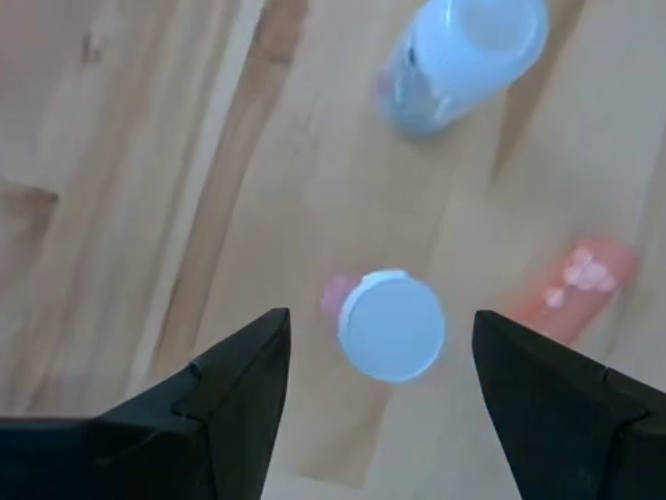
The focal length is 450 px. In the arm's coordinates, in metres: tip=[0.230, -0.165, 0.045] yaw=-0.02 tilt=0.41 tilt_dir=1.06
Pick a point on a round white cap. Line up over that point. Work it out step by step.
Round white cap: at (391, 318)
Where the gripper would land: (391, 332)
Error right in the picture: about -0.002 m
Error up in the picture: about 0.004 m
Picture right, in the arm's axes = (cos(yaw), sin(yaw)) = (cos(-0.02), sin(-0.02)) = (1.000, -0.020)
Picture up, in the arm's axes = (-sin(yaw), cos(yaw)) = (0.020, 1.000)
Move = error right * picture right + error up * picture up = -0.002 * (1.000, -0.020) + 0.004 * (0.020, 1.000) = (-0.002, 0.004) m
New position = tip + move = (0.230, -0.165) + (-0.002, 0.004) = (0.228, -0.161) m
Length of the move = sqrt((-0.002)^2 + 0.004^2) = 0.004 m
Lined up already (within 0.02 m)? 0.004 < 0.02, so yes
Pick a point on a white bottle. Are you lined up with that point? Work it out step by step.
White bottle: at (472, 43)
Where the gripper would land: (391, 332)
Error right in the picture: about 0.021 m
Error up in the picture: about 0.072 m
Picture right, in the arm's axes = (cos(yaw), sin(yaw)) = (cos(-0.02), sin(-0.02)) = (1.000, -0.020)
Picture up, in the arm's axes = (-sin(yaw), cos(yaw)) = (0.020, 1.000)
Move = error right * picture right + error up * picture up = 0.021 * (1.000, -0.020) + 0.072 * (0.020, 1.000) = (0.022, 0.072) m
New position = tip + move = (0.230, -0.165) + (0.022, 0.072) = (0.252, -0.093) m
Length of the move = sqrt(0.022^2 + 0.072^2) = 0.075 m
Lined up (within 0.02 m)? 0.075 >= 0.02, so no
